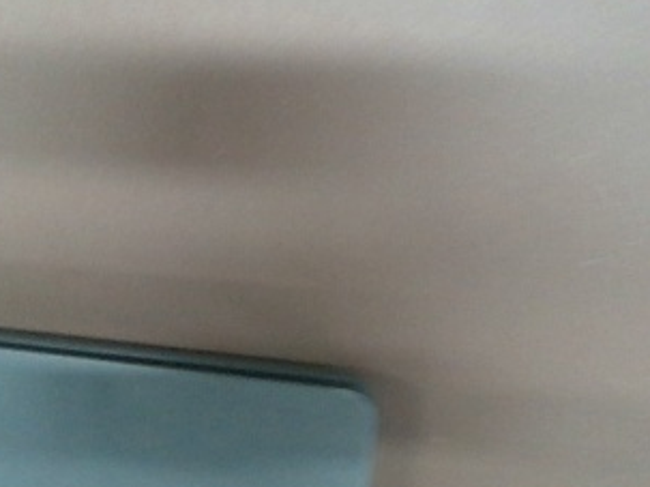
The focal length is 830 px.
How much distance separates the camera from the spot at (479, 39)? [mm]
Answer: 223 mm
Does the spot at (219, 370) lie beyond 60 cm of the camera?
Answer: no
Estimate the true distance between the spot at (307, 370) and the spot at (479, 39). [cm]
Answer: 10.5 cm
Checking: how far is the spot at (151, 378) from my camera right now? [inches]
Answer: 9.5 in
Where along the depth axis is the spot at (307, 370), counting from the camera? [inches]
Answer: 9.6 in
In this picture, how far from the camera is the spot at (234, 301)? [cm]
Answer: 24.4 cm
